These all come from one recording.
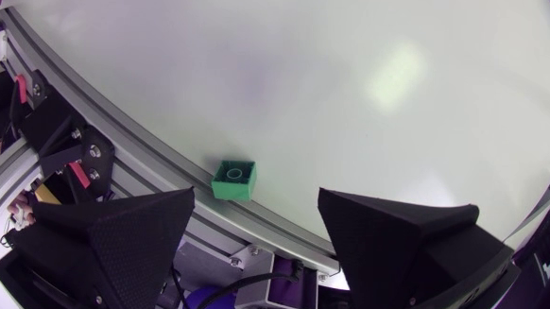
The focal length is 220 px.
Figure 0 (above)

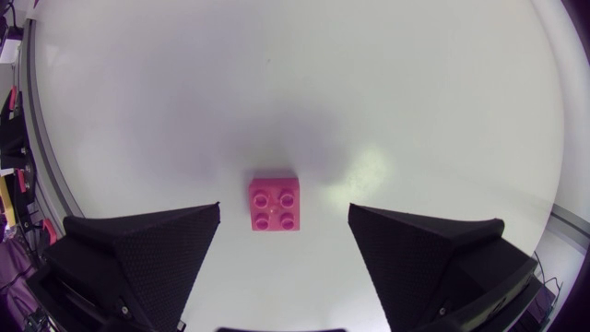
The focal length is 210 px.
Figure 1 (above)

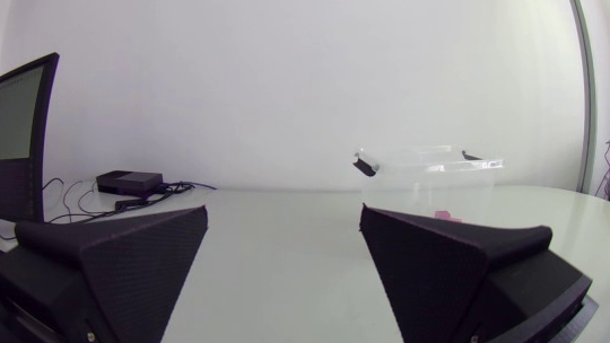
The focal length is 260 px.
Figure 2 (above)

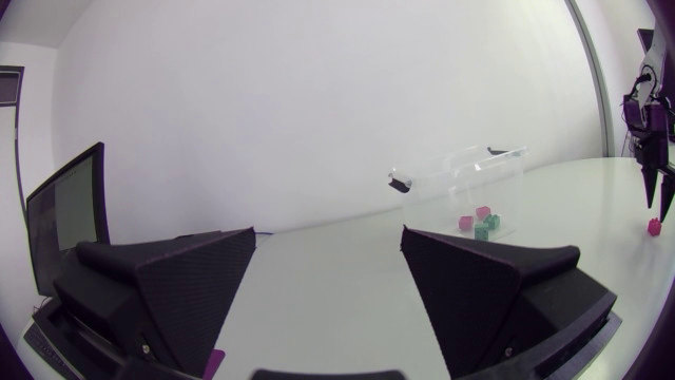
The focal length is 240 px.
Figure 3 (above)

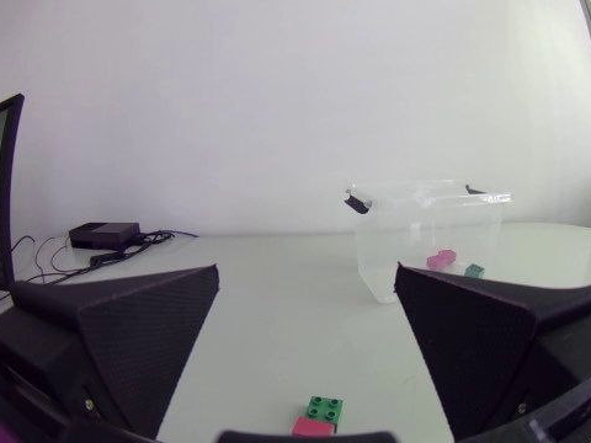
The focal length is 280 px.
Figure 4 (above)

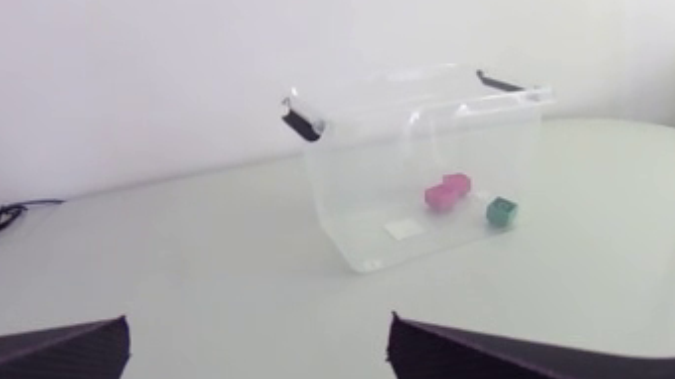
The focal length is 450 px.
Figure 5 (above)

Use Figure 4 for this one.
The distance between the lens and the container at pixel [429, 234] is 39.2 cm.
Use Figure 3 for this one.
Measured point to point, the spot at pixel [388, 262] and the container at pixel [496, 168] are 28.5 cm apart.
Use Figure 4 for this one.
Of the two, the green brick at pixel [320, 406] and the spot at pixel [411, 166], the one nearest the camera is the green brick at pixel [320, 406].
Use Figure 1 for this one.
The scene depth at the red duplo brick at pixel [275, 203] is 12.8 cm.
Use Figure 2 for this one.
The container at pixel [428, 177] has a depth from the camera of 37.7 cm.
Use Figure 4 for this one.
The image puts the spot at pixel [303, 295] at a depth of 48.0 cm.
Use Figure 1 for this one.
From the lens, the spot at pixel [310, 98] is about 13.5 cm away.
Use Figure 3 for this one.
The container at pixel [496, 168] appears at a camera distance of 35.4 cm.
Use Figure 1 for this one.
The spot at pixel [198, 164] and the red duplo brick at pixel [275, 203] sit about 6.4 cm from each other.
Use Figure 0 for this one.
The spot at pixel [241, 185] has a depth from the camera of 16.6 cm.
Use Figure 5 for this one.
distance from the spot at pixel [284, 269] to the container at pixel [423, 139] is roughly 21.2 cm
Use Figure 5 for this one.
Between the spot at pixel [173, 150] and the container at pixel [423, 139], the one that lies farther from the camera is the spot at pixel [173, 150].
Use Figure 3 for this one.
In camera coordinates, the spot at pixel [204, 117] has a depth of 81.2 cm.
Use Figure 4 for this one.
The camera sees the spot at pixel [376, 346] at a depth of 33.2 cm.
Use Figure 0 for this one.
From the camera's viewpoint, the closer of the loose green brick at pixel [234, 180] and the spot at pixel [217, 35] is the spot at pixel [217, 35].
